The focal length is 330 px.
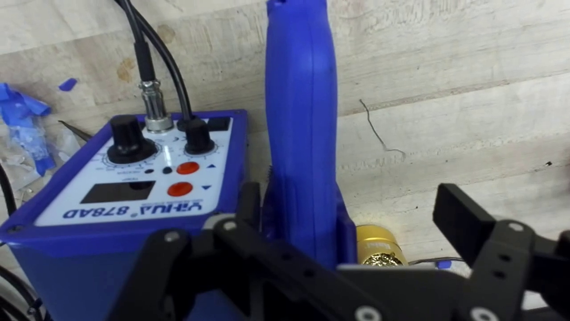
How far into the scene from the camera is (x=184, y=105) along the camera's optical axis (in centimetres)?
21.9

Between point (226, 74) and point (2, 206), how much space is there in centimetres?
23.0

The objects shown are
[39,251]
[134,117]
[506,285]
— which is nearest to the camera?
[506,285]

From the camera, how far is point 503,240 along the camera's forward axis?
0.351 feet

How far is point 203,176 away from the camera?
0.171m

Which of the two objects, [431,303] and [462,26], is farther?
[462,26]

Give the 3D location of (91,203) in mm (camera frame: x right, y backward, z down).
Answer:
(-91, -152, 20)

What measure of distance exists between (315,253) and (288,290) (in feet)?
0.304

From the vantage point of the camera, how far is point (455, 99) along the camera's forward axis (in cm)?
26.5

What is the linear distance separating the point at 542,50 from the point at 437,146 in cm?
10.2

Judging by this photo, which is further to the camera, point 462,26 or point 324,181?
point 462,26

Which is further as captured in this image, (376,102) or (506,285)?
(376,102)

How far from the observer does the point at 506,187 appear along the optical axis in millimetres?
314

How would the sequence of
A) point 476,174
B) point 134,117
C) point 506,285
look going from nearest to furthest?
1. point 506,285
2. point 134,117
3. point 476,174

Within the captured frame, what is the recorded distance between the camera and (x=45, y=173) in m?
0.260

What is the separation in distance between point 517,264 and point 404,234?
25.6 centimetres

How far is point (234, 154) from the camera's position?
0.621ft

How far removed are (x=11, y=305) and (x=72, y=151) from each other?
19.5 cm

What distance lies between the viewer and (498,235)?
0.360 ft

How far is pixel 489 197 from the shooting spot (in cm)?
31.8

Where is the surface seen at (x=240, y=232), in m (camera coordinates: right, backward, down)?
(-0.016, -0.112, 0.024)

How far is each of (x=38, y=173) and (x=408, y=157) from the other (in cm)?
30.4

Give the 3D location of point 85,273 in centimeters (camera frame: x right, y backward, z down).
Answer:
(-8.8, -14.3, 4.9)
